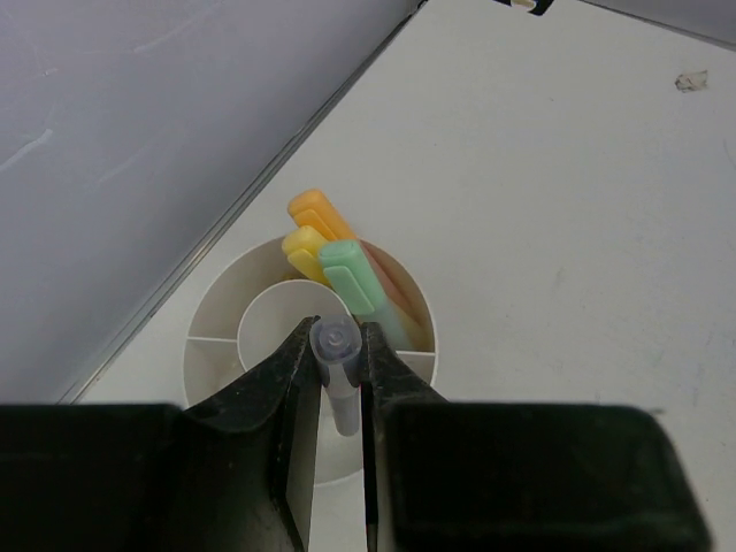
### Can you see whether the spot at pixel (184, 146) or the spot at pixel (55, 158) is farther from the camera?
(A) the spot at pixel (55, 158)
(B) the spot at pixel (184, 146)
B

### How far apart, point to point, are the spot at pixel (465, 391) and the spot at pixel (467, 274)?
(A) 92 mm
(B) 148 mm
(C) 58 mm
A

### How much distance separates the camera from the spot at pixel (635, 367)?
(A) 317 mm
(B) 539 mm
A

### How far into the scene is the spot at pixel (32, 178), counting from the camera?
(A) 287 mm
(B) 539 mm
A

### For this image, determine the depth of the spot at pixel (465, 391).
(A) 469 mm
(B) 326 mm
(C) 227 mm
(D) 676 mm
B

